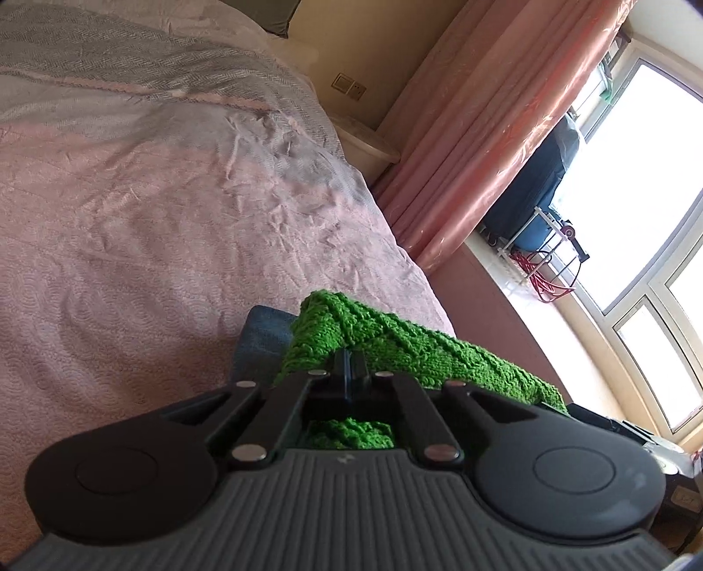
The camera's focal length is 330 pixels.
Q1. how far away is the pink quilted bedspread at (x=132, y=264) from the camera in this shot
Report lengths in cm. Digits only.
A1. 23.4

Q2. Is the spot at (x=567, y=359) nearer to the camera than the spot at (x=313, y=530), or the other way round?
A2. spot at (x=313, y=530)

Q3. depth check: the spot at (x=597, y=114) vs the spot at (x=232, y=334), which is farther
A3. spot at (x=597, y=114)

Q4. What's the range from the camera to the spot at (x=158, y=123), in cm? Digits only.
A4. 40.1

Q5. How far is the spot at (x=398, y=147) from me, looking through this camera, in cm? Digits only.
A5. 137.2

